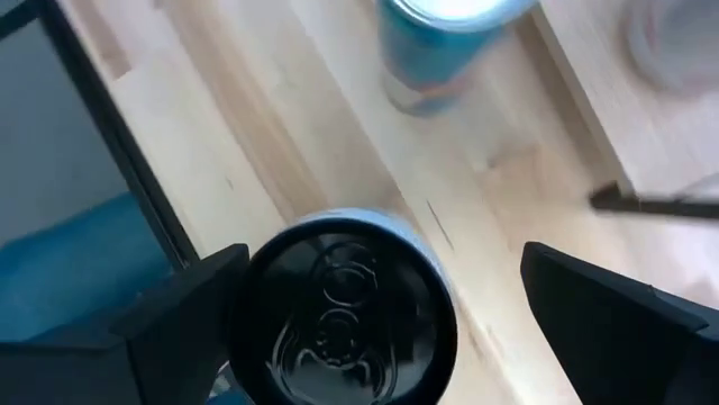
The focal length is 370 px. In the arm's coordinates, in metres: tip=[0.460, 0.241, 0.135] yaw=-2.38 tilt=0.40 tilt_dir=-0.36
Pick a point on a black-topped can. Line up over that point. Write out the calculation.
Black-topped can: pixel (343, 339)
Going straight down, the gripper lands at: (393, 265)
Error right in the image ≈ -0.010 m
Error up in the image ≈ -0.015 m
Image right, in the arm's axes = (cos(yaw), sin(yaw)) = (cos(-2.38), sin(-2.38)) = (-0.724, -0.690)
Image up, in the arm's axes = (-sin(yaw), cos(yaw)) = (0.690, -0.724)
Move = error right * image right + error up * image up = -0.010 * (-0.724, -0.690) + (-0.015) * (0.690, -0.724) = (-0.003, 0.018) m
New position = tip + move = (0.460, 0.241) + (-0.003, 0.018) = (0.457, 0.259) m
Distance to move = sqrt((-0.003)^2 + 0.018^2) = 0.018 m
Lined up before moving (within 0.02 m)? 0.018 < 0.02, so yes
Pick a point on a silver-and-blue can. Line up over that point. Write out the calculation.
Silver-and-blue can: pixel (435, 32)
Going straight down, the gripper lands at: (393, 265)
Error right in the image ≈ 0.013 m
Error up in the image ≈ 0.068 m
Image right, in the arm's axes = (cos(yaw), sin(yaw)) = (cos(-2.38), sin(-2.38)) = (-0.724, -0.690)
Image up, in the arm's axes = (-sin(yaw), cos(yaw)) = (0.690, -0.724)
Move = error right * image right + error up * image up = 0.013 * (-0.724, -0.690) + 0.068 * (0.690, -0.724) = (0.038, -0.058) m
New position = tip + move = (0.460, 0.241) + (0.038, -0.058) = (0.498, 0.183) m
Distance to move = sqrt(0.038^2 + (-0.058)^2) = 0.069 m
Lined up before moving (within 0.02 m)? 0.069 >= 0.02, so no
